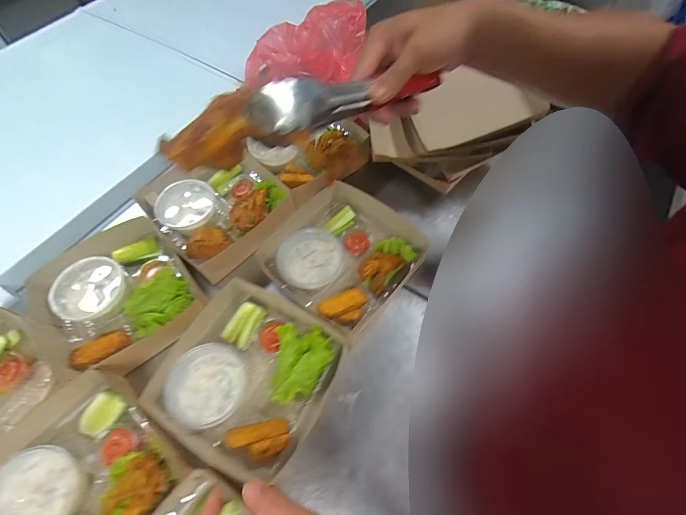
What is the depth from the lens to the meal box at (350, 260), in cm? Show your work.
Opposite edges: (385, 205), (297, 305)
Real size across the line of sight ~ 22.0 cm
Apparent size = sqrt((385 - 297)**2 + (305 - 205)**2) = 133 px
Focal length ~ 340 px
Distance from the camera = focal length * real size / apparent size = 340 * 22.0 / 133 = 56.2 cm
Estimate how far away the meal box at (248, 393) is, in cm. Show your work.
Opposite edges: (298, 305), (195, 456)
Real size across the line of sight ~ 25.6 cm
Apparent size = sqrt((298 - 195)**2 + (456 - 305)**2) = 183 px
Distance from the camera = focal length * real size / apparent size = 340 * 25.6 / 183 = 47.6 cm
